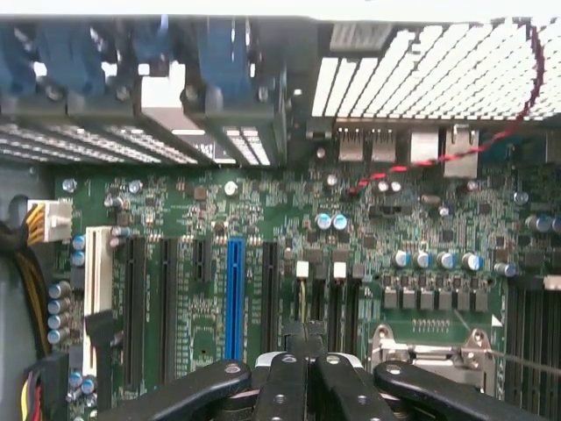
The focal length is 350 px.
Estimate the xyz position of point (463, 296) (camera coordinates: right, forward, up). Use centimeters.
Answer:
(10.6, 19.7, -4.7)

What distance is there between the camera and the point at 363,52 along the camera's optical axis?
77mm

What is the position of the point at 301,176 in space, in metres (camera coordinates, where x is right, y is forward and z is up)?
(0.013, 0.206, 0.023)

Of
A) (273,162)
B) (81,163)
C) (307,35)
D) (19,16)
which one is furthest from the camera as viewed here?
(81,163)

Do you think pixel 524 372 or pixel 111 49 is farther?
pixel 524 372

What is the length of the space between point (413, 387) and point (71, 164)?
216 mm

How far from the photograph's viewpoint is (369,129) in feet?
0.601

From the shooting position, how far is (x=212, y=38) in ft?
0.268

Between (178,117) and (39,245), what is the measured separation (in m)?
0.147

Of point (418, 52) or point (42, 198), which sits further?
point (42, 198)

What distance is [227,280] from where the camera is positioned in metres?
0.202

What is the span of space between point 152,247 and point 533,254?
0.735ft

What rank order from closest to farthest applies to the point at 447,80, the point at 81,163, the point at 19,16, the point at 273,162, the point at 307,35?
1. the point at 19,16
2. the point at 307,35
3. the point at 447,80
4. the point at 273,162
5. the point at 81,163

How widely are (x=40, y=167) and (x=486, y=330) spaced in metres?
0.283

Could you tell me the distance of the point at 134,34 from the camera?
3.50 inches

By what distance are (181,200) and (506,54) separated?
0.560 feet

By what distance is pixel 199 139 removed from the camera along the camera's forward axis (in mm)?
140

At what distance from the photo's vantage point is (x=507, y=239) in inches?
7.93

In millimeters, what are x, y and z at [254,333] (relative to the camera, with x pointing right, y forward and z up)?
(-15, 207, -71)

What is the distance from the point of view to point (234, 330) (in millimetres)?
202

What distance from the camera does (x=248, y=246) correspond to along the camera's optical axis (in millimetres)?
207

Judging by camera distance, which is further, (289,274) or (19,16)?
(289,274)

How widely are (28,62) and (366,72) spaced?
0.327ft
